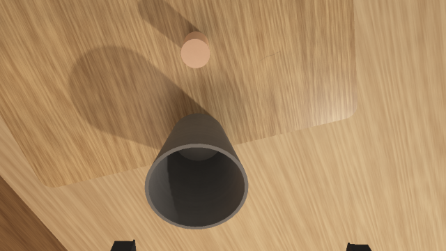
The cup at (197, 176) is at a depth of 12in.
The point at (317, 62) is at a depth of 12in.
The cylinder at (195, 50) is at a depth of 9in.
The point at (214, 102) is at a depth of 12in.
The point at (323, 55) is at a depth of 12in.
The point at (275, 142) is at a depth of 13in.
